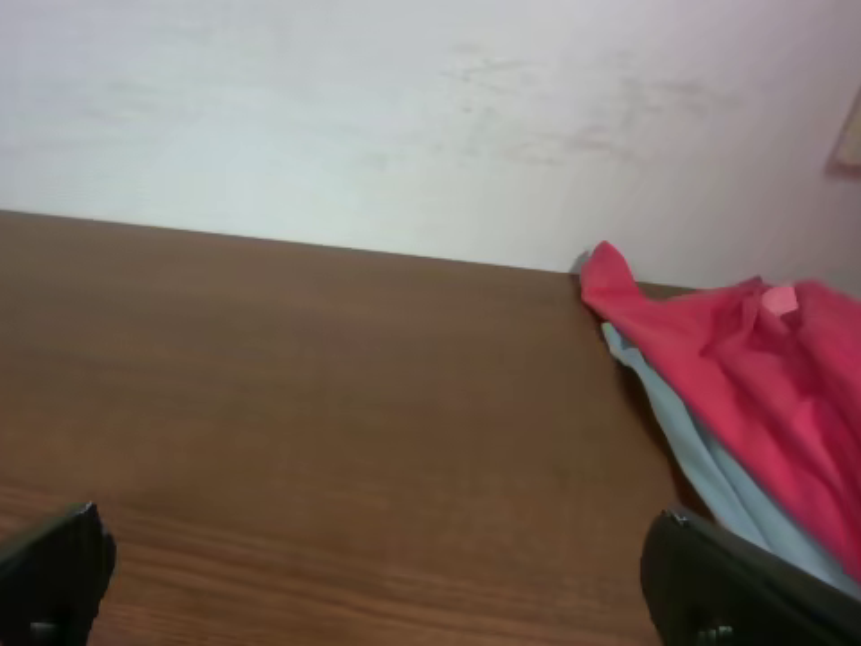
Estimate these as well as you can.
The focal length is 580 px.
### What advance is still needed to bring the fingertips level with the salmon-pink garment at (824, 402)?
22.8cm

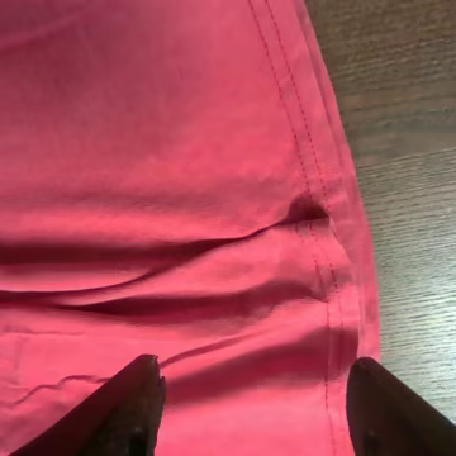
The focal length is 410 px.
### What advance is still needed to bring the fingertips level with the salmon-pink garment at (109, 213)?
9.9cm

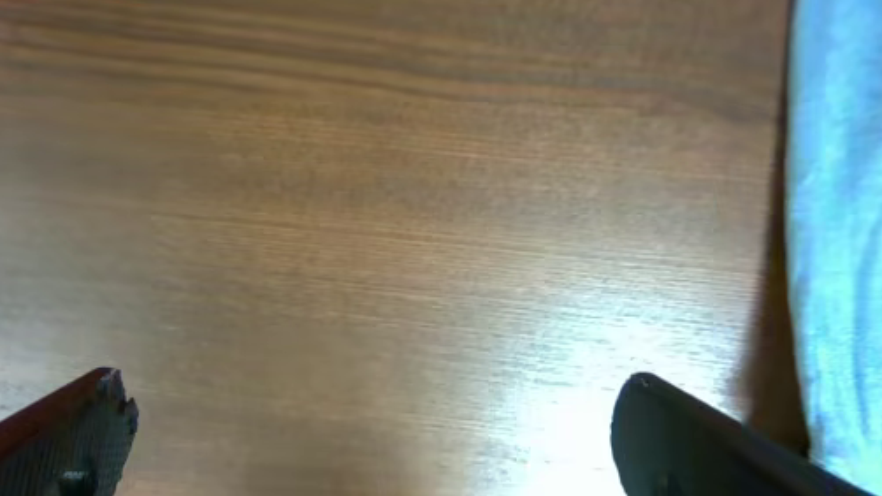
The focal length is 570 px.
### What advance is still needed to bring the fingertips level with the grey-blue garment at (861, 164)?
17.3cm

